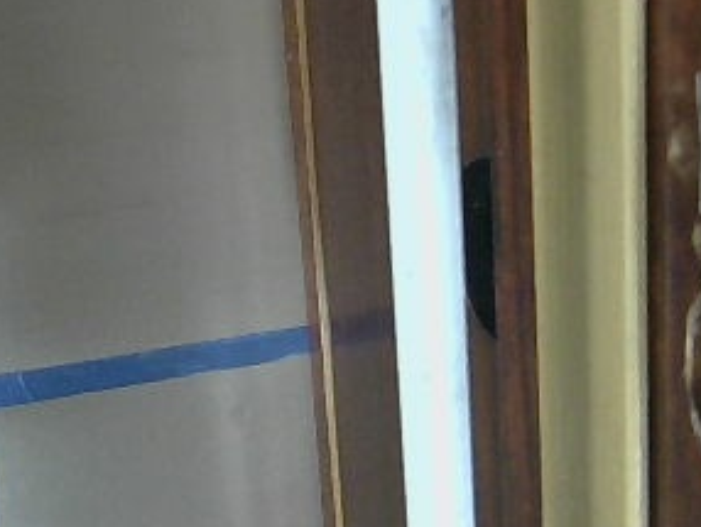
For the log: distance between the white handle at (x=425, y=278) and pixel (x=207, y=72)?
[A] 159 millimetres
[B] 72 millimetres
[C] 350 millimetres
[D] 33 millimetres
A
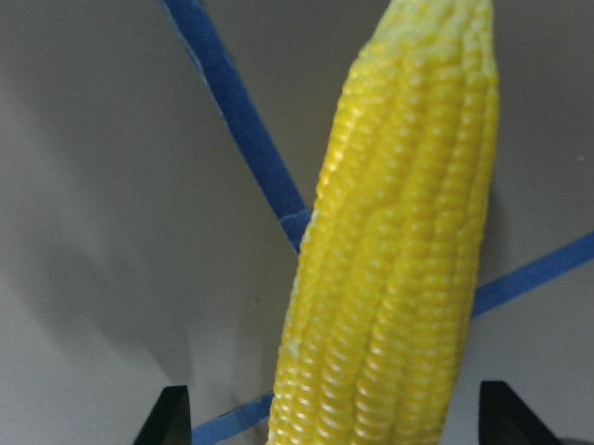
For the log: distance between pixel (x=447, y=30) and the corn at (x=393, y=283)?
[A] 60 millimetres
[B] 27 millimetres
A
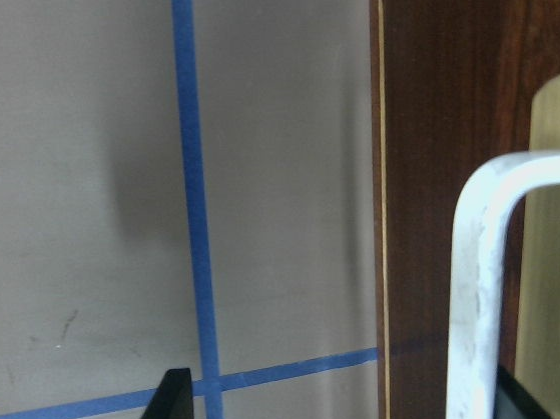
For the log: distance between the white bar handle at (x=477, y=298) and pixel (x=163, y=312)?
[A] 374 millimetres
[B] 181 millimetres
B
